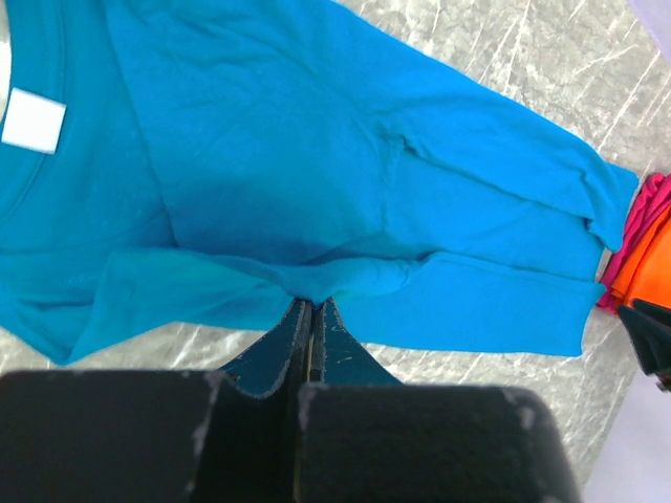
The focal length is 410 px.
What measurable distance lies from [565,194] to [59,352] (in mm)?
484

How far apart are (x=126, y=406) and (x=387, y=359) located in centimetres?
37.3

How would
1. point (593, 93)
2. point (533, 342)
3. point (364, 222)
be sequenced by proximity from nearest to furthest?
point (364, 222), point (593, 93), point (533, 342)

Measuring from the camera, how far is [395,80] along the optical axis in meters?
0.309

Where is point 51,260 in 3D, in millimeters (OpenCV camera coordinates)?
(-162, 4, 233)

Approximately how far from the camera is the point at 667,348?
0.427 m

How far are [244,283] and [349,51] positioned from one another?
0.176 m

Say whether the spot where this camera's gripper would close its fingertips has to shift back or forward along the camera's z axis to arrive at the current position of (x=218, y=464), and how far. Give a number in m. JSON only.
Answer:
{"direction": "back", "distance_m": 0.110}

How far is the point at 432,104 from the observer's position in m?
0.332

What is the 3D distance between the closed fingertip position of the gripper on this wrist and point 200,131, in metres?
0.161

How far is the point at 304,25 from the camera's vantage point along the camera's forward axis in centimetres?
26.6

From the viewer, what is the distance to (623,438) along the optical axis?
68.7cm

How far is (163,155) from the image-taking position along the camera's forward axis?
248 mm

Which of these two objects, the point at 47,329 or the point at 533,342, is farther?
the point at 533,342

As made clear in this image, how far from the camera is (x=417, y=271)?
0.371 metres

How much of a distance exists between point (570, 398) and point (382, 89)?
1.767ft

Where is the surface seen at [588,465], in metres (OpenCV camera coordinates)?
(0.431, 0.358, 0.686)

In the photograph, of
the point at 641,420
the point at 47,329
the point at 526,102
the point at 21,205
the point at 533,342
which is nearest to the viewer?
the point at 21,205

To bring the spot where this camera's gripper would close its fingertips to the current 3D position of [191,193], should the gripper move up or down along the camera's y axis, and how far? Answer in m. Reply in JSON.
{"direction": "up", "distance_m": 0.056}

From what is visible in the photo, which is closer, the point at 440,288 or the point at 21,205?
the point at 21,205

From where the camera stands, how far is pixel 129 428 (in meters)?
0.031

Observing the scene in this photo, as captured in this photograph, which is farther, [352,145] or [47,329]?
[352,145]

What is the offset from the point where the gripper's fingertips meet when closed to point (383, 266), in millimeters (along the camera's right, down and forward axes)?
(46, -7, 190)

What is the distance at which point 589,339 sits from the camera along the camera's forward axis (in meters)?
0.576

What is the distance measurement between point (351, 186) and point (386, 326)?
13.6 centimetres

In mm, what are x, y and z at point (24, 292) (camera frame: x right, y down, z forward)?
(-175, 22, 229)

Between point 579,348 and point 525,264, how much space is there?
19.3 cm
